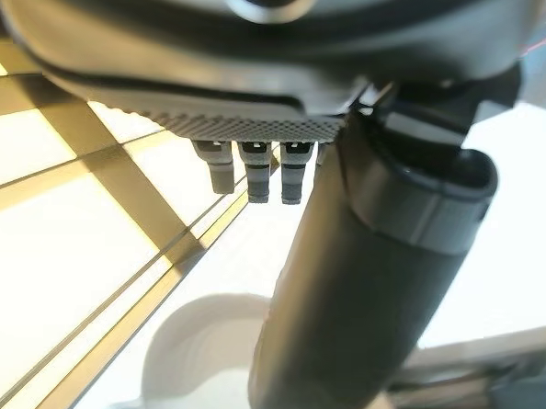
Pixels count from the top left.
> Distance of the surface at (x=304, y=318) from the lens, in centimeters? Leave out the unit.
5.7
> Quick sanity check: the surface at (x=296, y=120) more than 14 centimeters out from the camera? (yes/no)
No.
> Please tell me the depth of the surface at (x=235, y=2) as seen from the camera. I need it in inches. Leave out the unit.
1.7
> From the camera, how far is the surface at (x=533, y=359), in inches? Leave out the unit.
4.9
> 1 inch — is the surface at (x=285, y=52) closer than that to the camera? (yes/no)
No.
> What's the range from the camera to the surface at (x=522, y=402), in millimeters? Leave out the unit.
117
